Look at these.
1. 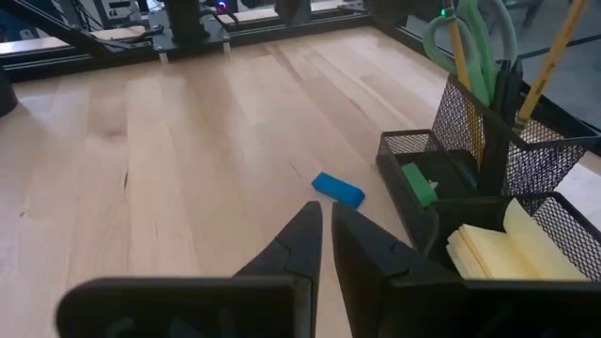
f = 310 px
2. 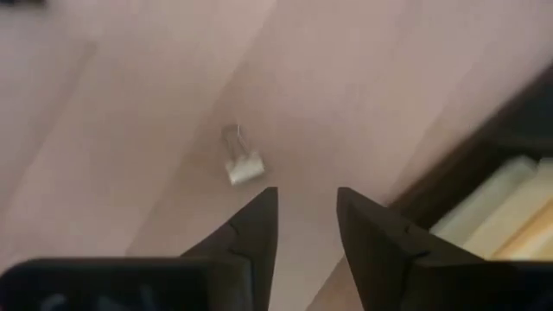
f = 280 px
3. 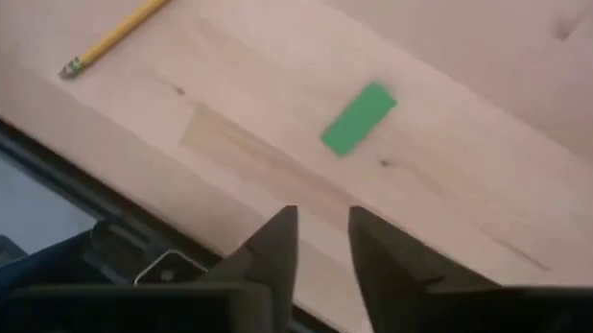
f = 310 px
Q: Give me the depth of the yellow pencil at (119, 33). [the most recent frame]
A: I'd estimate 20.8 centimeters.
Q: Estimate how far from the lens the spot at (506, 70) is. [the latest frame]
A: 17.5 centimeters or so.
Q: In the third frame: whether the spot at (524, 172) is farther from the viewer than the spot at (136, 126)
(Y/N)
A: N
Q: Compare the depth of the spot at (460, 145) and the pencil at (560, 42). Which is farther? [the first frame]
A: My answer is the spot at (460, 145).
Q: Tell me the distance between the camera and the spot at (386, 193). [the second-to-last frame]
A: The spot at (386, 193) sits about 14.4 centimeters away.
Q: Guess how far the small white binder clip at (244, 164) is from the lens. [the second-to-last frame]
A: That's 12.5 centimeters.
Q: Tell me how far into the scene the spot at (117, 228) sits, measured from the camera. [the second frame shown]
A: 12.0 centimeters or so.
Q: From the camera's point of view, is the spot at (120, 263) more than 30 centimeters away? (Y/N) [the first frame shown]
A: N
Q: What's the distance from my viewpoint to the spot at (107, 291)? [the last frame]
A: About 3.3 centimeters from the camera.
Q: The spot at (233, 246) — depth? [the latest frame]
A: About 23.4 centimeters from the camera.
